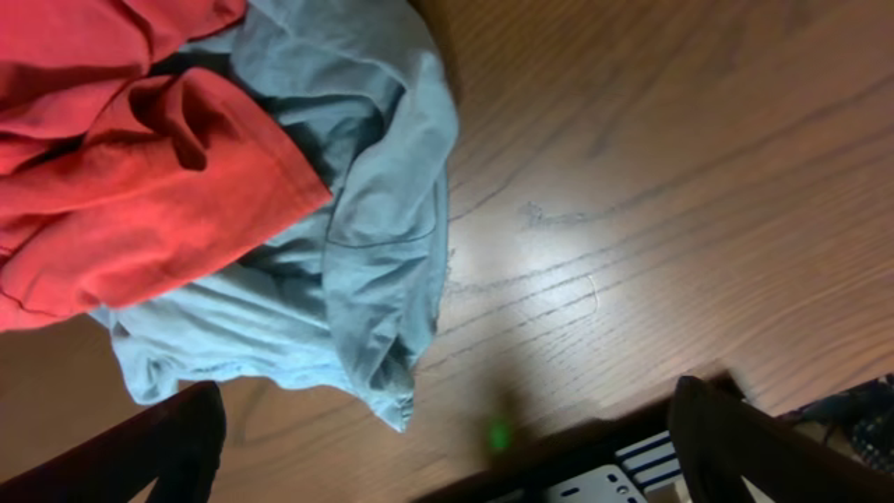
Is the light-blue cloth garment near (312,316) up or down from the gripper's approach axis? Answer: Down.
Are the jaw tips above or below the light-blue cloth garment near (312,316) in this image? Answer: Below.
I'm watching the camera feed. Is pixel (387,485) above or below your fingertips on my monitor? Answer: Below.
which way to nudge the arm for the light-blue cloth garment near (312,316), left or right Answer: Left.
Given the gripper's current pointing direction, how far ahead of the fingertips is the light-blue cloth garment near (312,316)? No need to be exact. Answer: 7in.
